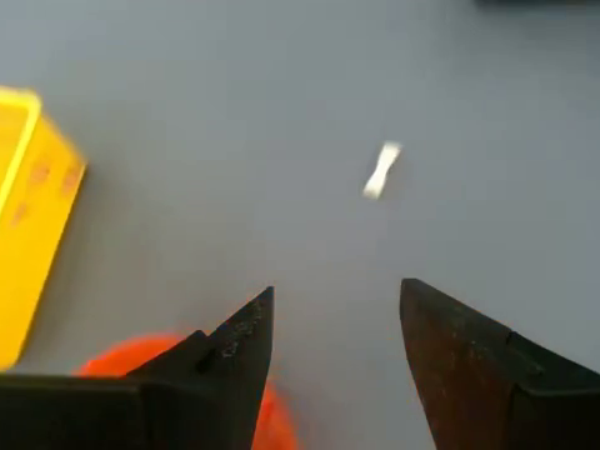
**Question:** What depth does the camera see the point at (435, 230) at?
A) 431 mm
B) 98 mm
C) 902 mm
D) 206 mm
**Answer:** D)

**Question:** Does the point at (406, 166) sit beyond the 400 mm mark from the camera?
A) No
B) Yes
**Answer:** A)

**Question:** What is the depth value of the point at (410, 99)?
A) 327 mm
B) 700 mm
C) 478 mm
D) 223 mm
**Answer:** D)

